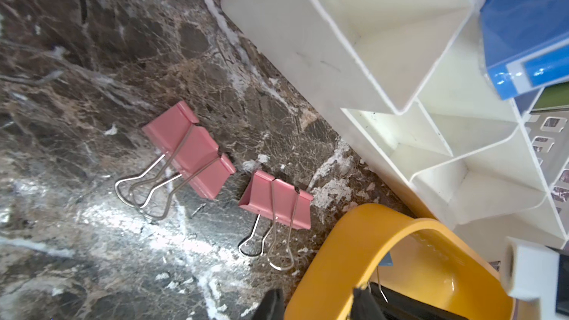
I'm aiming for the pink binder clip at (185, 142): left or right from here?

left

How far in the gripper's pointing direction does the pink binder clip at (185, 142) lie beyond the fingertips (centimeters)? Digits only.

7.0

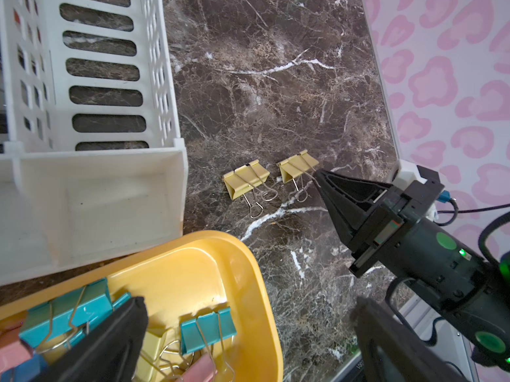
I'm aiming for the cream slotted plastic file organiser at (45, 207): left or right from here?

left

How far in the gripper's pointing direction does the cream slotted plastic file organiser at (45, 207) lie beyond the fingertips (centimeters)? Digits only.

5.2

